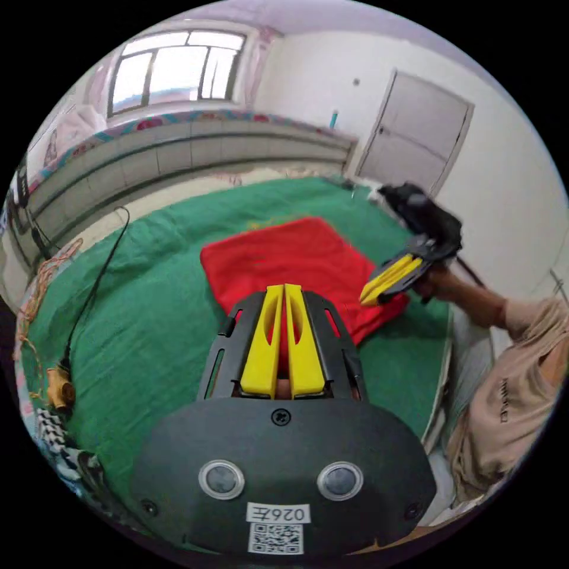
Question: Measured from the camera, is the spot at column 359, row 301 farther than the spot at column 370, row 407?
1) Yes
2) No
Answer: 1

Question: ok so the spot at column 170, row 193 and the spot at column 257, row 267, which one is further away from the camera in this shot
1) the spot at column 257, row 267
2) the spot at column 170, row 193
Answer: 2

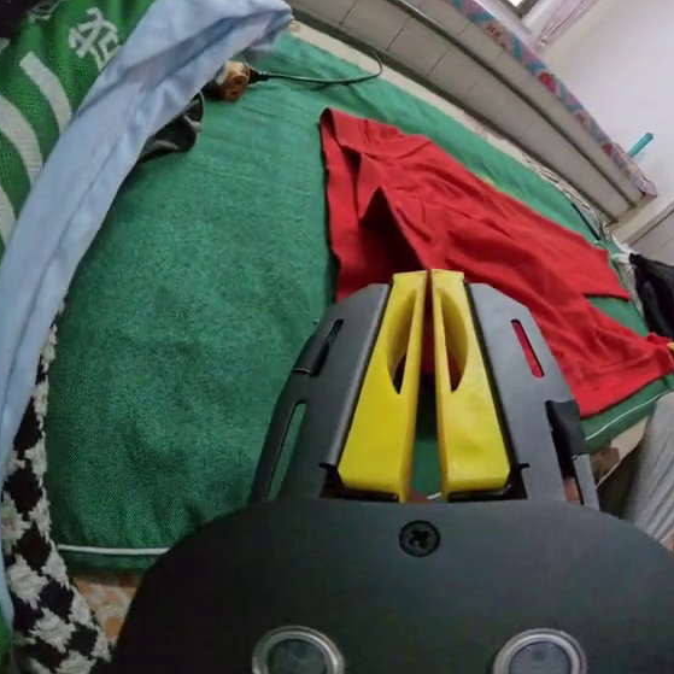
Question: Measured from the camera, is the spot at column 380, row 576 farther than the spot at column 603, row 209?
1) Yes
2) No
Answer: 2

Question: ok so the spot at column 646, row 435 and the spot at column 504, row 534, which one is further away from the camera in this shot
1) the spot at column 504, row 534
2) the spot at column 646, row 435
Answer: 2

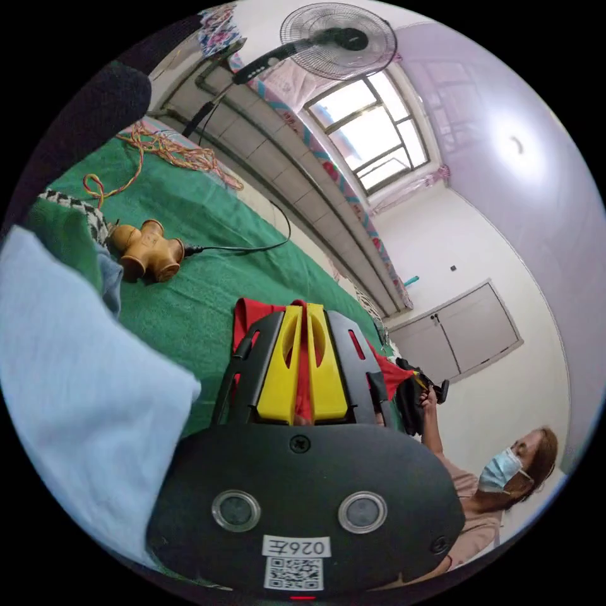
Question: Measured from the camera, is the spot at column 354, row 245 farther than the spot at column 437, row 314?
1) No
2) Yes
Answer: 1

Question: ok so the spot at column 321, row 196 and the spot at column 151, row 278, which one is further away from the camera in this shot
1) the spot at column 151, row 278
2) the spot at column 321, row 196
Answer: 2

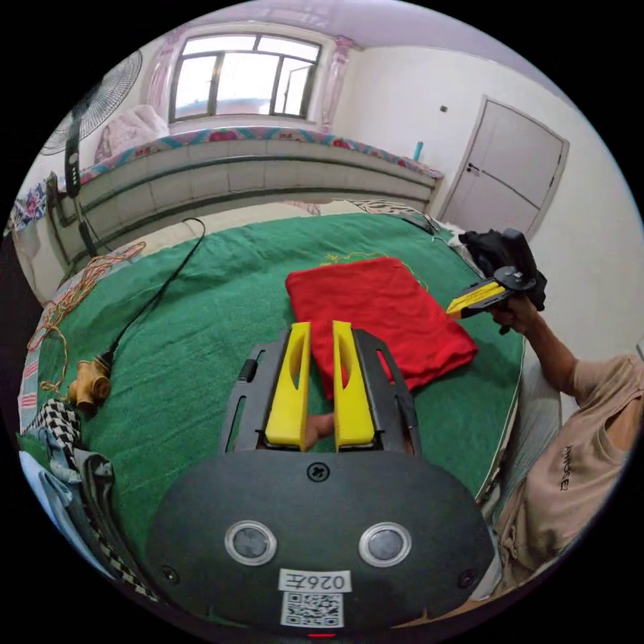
Question: Measured from the camera, is the spot at column 158, row 348 farther than the spot at column 356, row 272?
1) Yes
2) No
Answer: 2

Question: ok so the spot at column 434, row 215 and the spot at column 290, row 178, which one is further away from the camera in this shot
1) the spot at column 434, row 215
2) the spot at column 290, row 178
Answer: 1

